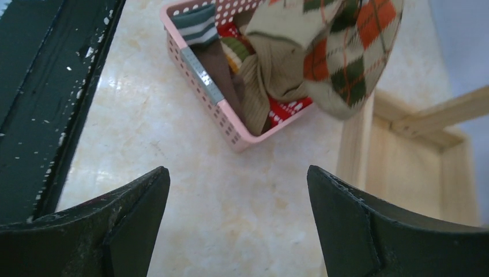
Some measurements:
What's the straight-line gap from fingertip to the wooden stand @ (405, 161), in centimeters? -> 43 cm
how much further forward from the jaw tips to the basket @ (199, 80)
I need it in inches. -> 7 in
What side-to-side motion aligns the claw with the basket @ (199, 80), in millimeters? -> left by 50 mm
